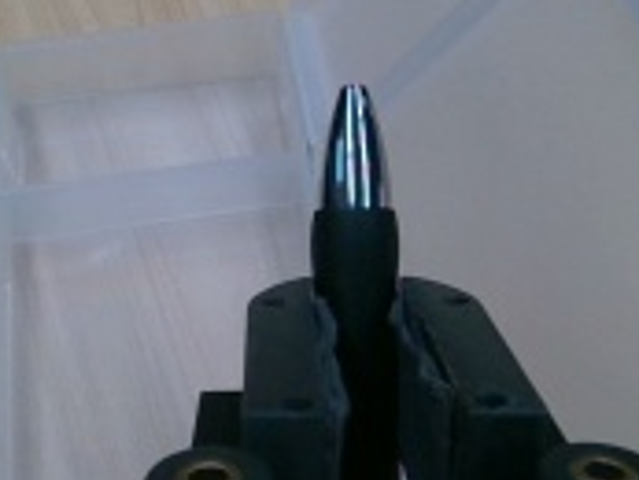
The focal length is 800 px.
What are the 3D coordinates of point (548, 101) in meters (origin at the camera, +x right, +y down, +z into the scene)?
(0.058, -0.035, 0.208)

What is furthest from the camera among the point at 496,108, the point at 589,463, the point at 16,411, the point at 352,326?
the point at 496,108

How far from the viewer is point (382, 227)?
0.100 m

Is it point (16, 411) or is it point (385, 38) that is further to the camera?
point (385, 38)

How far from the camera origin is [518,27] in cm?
22.0

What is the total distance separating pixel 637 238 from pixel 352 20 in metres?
0.093

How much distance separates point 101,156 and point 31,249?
2.9 cm

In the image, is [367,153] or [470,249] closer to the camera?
[367,153]

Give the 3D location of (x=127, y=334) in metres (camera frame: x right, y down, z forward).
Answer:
(-0.042, 0.020, 0.171)

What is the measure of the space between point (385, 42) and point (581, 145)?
57 mm

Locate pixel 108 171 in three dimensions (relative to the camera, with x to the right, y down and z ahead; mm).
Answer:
(-51, -16, 193)

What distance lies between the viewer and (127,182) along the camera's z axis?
0.191 m

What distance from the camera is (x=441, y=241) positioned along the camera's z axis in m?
0.186

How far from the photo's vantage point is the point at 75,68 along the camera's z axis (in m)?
0.209

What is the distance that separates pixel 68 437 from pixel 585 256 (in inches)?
4.73

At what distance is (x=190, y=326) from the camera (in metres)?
0.173

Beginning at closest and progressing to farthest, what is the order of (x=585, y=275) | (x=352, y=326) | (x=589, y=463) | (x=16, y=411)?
(x=589, y=463), (x=352, y=326), (x=16, y=411), (x=585, y=275)

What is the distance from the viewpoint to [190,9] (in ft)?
0.726

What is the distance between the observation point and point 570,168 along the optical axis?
0.647 feet

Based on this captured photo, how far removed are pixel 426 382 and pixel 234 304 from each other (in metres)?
0.096

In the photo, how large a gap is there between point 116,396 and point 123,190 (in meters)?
0.052

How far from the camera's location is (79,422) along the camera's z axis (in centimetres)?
16.1

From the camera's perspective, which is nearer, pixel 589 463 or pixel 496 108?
pixel 589 463
